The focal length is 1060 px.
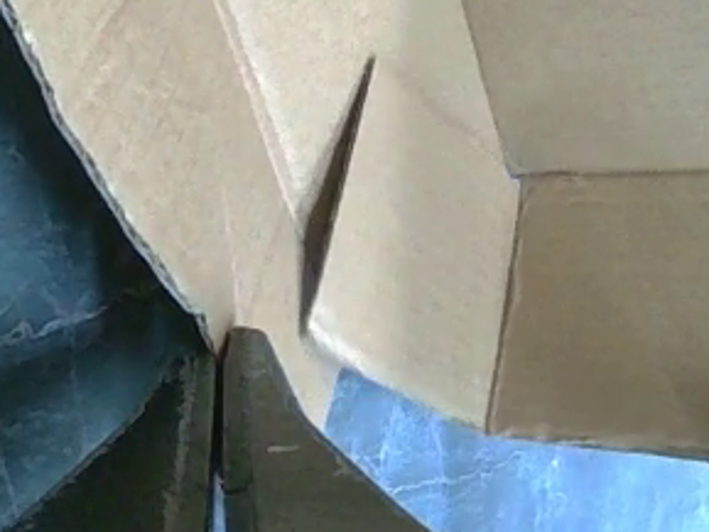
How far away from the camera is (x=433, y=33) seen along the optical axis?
0.203 meters

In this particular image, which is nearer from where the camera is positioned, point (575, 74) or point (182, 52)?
point (182, 52)

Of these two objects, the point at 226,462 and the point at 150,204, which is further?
the point at 150,204

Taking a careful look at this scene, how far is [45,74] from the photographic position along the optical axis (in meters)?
0.122

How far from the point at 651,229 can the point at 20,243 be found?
13.3cm

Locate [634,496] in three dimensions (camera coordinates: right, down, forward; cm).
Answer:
(9.0, 7.5, 36.1)

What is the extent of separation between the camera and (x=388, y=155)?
0.628 feet

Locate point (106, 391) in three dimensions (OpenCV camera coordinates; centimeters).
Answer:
(-3.6, 1.8, 15.0)

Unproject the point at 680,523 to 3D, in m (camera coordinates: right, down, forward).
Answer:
(0.119, 0.095, 0.412)

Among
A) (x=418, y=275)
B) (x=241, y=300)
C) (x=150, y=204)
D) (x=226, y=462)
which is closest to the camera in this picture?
(x=226, y=462)

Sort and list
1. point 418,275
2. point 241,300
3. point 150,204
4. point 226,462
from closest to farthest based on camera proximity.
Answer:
point 226,462 < point 150,204 < point 241,300 < point 418,275

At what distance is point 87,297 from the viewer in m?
0.146

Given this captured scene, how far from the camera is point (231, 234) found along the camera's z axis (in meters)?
0.159

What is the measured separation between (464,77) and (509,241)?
0.123 ft

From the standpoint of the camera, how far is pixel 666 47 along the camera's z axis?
202 mm

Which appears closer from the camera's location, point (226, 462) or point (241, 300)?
point (226, 462)

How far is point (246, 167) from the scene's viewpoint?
16.4cm

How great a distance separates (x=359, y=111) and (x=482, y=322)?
5.8cm

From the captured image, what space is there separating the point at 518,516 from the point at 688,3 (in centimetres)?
14.1

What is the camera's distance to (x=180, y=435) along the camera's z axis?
10.5cm

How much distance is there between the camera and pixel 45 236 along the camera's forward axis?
0.455ft

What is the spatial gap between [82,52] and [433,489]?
143 mm

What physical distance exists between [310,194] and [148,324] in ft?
0.127
